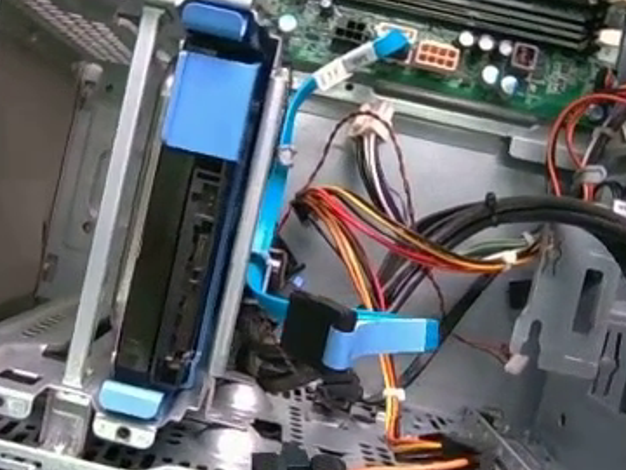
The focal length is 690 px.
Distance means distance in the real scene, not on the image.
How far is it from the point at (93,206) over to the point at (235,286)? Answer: ~16.6 cm
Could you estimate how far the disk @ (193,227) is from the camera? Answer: ~18.9 cm
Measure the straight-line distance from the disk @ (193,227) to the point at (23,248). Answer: ~13.5 cm
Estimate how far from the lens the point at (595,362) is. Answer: ~29.1 cm
